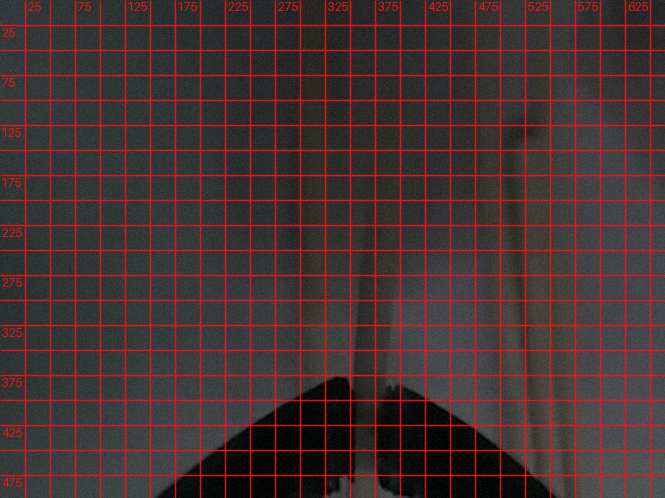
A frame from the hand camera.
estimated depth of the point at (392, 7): 0.14 metres.
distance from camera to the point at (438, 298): 0.15 metres.
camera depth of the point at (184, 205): 0.15 metres.
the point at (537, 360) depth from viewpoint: 0.15 metres.
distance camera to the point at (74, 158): 0.15 metres.
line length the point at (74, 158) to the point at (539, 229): 0.10 metres.
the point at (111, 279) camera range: 0.15 metres.
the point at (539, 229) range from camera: 0.15 metres.
